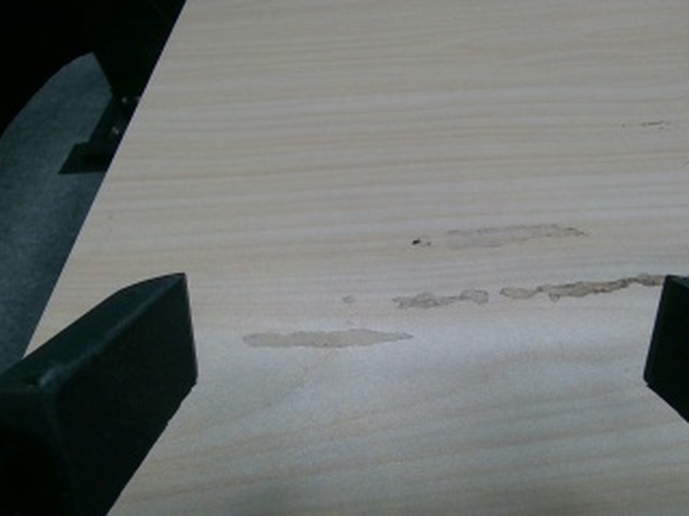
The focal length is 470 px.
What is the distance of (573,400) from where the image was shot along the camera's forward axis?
11.9 cm

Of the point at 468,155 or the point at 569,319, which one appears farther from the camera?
the point at 468,155

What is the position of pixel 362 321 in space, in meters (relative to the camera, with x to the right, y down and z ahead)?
(0.006, 0.019, 0.142)

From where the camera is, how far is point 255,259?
0.16m

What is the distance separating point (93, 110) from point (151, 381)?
5.308 feet

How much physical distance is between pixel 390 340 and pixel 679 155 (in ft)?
0.46

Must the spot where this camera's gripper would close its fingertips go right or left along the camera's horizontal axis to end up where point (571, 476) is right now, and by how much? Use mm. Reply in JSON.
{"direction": "right", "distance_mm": 37}

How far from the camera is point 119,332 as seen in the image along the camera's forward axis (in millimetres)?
69

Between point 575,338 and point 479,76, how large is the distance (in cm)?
14.4

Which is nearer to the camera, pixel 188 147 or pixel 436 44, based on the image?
pixel 188 147

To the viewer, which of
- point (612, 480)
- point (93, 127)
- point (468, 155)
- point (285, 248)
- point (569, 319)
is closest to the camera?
point (612, 480)

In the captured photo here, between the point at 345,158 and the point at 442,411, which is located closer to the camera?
the point at 442,411

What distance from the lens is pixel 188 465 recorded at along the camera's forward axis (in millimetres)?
121

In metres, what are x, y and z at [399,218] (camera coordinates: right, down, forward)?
(0.020, -0.014, 0.168)

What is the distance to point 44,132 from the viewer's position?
1.39 metres

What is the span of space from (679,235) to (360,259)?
0.11 metres

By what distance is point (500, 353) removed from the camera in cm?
13.0

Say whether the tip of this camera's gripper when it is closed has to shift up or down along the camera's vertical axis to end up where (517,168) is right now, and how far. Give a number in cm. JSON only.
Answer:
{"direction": "up", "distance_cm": 4.3}

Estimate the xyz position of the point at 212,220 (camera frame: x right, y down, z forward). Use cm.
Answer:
(-4.8, -1.4, 17.6)

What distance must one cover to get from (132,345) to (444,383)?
84 millimetres

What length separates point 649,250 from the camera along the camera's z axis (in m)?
0.15

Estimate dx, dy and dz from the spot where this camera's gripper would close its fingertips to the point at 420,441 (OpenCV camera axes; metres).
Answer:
(0.001, 0.039, 0.005)

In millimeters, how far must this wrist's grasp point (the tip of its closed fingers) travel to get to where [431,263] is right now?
43

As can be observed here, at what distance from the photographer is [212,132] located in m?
0.21

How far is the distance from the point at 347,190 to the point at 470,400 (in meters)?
0.09

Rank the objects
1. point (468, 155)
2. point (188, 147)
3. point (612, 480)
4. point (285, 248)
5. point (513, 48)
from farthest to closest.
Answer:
point (513, 48), point (188, 147), point (468, 155), point (285, 248), point (612, 480)

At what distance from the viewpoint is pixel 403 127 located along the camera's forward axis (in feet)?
0.66
